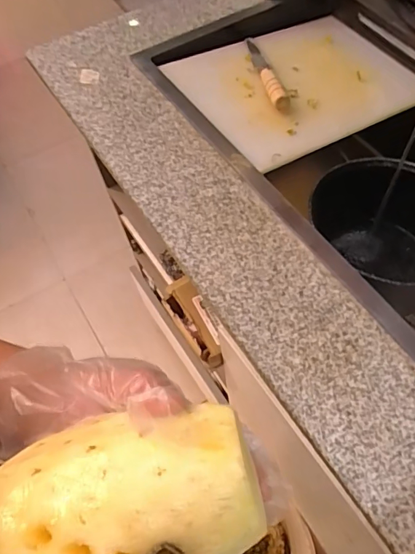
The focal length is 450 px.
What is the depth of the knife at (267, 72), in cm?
69.8
